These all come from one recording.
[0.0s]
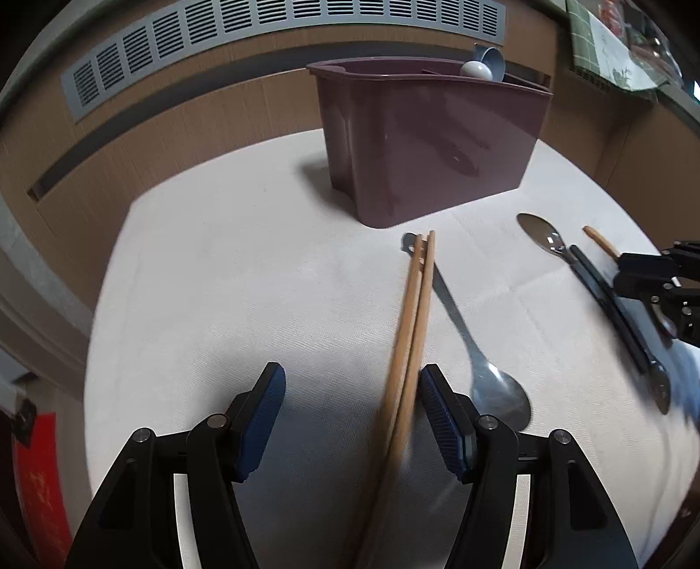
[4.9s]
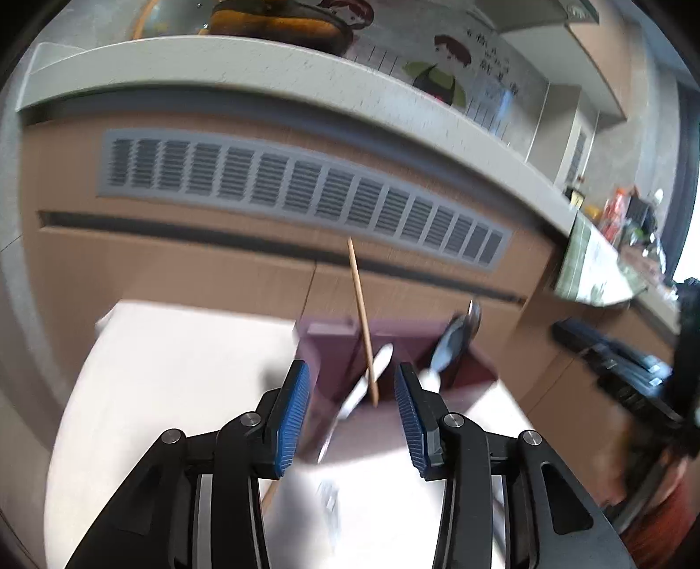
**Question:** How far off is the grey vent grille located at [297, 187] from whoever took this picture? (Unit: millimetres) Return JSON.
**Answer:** {"value_mm": 277}

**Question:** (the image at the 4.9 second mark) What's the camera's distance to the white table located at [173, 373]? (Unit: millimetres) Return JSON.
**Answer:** {"value_mm": 226}

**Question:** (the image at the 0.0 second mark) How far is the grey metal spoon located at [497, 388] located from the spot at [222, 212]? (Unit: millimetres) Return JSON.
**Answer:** {"value_mm": 234}

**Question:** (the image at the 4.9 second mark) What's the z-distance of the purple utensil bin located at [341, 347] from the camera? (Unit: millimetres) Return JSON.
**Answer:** {"value_mm": 221}

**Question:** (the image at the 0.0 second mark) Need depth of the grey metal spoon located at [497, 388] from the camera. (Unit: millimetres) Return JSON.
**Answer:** {"value_mm": 112}

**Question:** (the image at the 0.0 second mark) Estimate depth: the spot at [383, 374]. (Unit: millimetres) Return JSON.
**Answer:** {"value_mm": 122}

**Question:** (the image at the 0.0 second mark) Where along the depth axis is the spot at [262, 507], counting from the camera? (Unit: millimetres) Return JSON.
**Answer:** {"value_mm": 84}

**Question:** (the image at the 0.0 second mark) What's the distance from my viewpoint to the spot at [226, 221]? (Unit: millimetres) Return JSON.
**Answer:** {"value_mm": 199}

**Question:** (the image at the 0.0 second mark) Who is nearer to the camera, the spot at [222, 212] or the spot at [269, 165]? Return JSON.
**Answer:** {"value": "spot at [222, 212]"}

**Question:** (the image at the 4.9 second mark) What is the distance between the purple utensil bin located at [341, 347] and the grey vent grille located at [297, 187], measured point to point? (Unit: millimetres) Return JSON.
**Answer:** {"value_mm": 173}

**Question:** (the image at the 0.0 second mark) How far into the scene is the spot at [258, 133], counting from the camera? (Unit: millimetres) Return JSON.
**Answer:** {"value_mm": 279}

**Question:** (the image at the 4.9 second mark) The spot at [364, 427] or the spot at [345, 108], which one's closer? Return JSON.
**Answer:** {"value": "spot at [364, 427]"}

